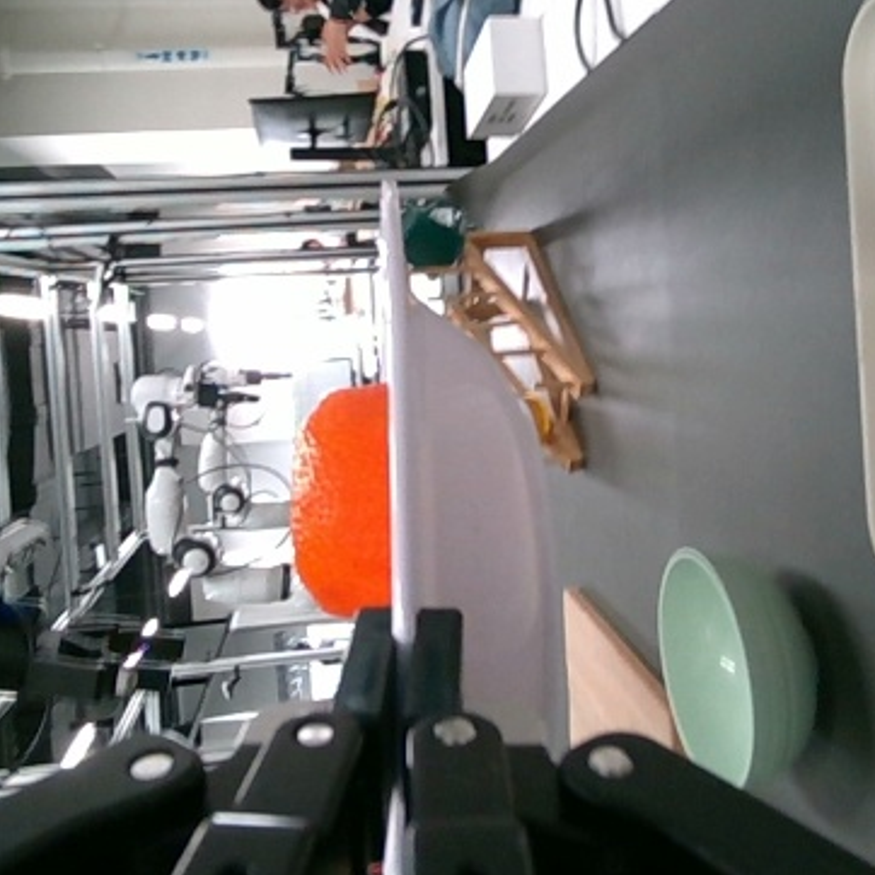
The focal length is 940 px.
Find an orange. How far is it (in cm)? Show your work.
Pixel: (339, 506)
Endpoints: (340, 390), (340, 615)
Apparent size = 615 - 390 = 225 px
Real size ≈ 5.6 cm
Depth = focal length * real size / apparent size = 940 * 5.6 / 225 = 23.4 cm
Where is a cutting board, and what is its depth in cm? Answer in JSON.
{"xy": [615, 687], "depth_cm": 85.7}
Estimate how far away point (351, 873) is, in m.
0.11
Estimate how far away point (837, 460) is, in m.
0.48
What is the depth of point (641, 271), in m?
0.77
